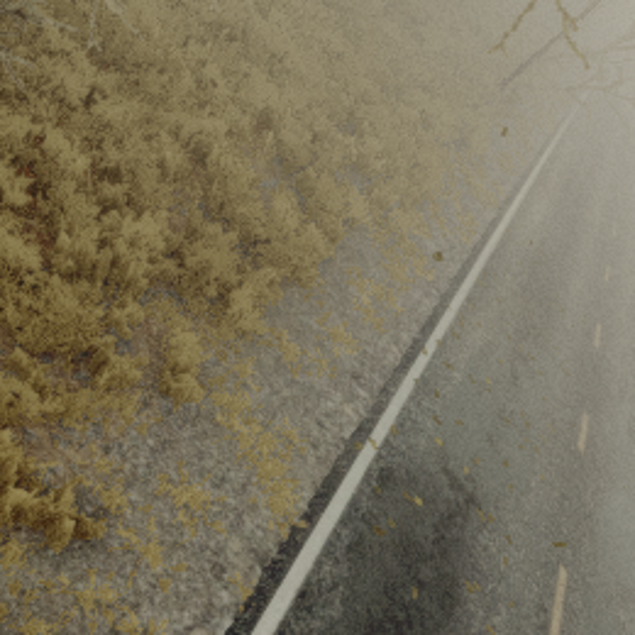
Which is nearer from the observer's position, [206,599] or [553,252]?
[206,599]

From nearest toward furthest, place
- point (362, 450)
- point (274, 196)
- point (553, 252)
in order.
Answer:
point (362, 450)
point (274, 196)
point (553, 252)

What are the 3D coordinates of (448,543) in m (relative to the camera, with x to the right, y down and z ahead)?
(1.62, 2.79, 9.24)

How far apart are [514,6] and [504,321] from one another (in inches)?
1015

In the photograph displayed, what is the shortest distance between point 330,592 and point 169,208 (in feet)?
15.9

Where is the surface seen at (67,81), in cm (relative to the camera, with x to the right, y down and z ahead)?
(-248, -233, 927)

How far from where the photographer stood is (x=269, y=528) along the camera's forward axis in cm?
760

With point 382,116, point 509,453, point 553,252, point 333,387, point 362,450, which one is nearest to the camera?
point 362,450

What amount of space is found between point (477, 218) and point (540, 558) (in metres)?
9.01

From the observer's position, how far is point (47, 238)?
8.25m

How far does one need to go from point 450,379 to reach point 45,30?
661 cm

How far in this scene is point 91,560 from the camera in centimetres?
624

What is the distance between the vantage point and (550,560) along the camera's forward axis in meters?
10.7

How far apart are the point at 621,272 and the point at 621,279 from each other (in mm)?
650

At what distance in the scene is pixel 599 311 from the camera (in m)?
20.1

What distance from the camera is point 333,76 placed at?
1532 centimetres

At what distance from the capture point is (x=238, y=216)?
1001cm

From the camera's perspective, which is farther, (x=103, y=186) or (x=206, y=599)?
(x=103, y=186)

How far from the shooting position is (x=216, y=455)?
7.83m

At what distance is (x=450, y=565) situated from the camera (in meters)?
8.99

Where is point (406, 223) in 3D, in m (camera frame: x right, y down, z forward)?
(1.59, -1.52, 13.61)

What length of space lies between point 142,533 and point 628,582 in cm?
921

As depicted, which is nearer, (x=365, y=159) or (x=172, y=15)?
(x=172, y=15)
